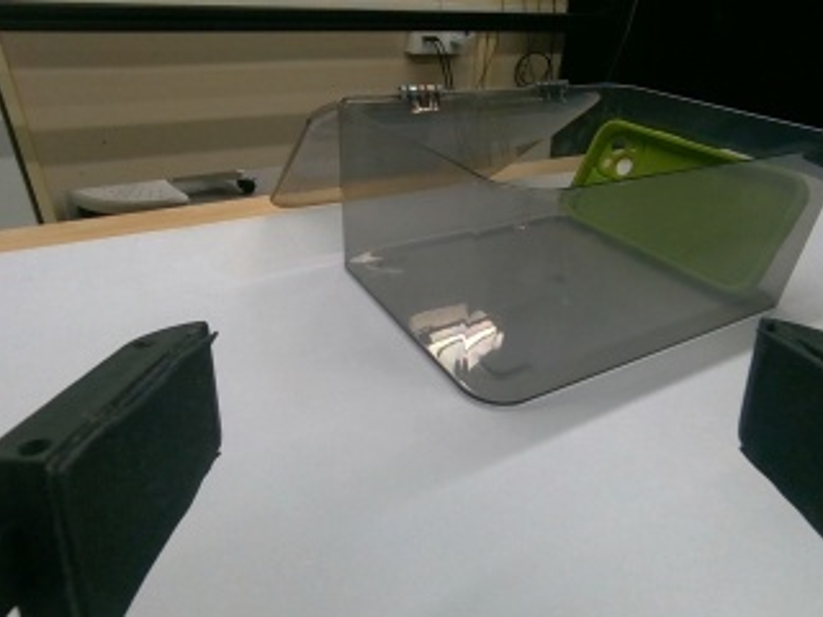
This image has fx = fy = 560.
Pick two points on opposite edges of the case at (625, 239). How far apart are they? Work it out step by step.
Actual span: about 25.4 cm
Opposite edges: (345, 249), (807, 233)
Span in pixels = sqrt((807 - 345)^2 + (249 - 233)^2) = 462 px
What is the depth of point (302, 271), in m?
0.341
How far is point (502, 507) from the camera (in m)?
0.196
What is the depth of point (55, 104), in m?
1.151
